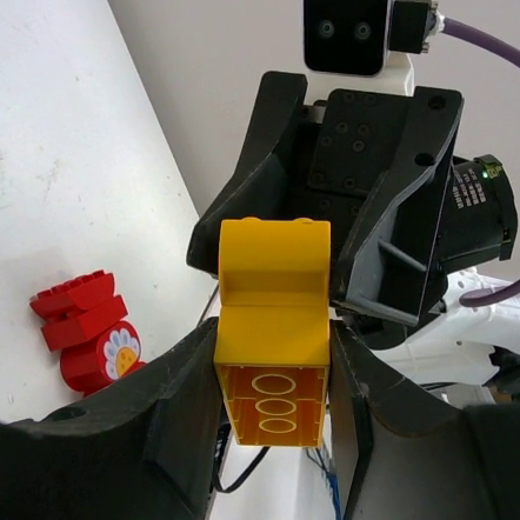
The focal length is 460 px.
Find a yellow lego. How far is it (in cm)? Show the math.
Location: (272, 335)
Endpoints: (218, 331), (329, 333)
Size in the image = sqrt((329 - 218)**2 + (333 - 331)**2) = 111 px
Real size ~ 3.2 cm
Depth = focal length * real size / size in the image = 460 * 3.2 / 111 = 13.3 cm
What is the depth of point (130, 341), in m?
0.371
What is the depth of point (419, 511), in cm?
5.1
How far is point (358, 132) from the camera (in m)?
0.214
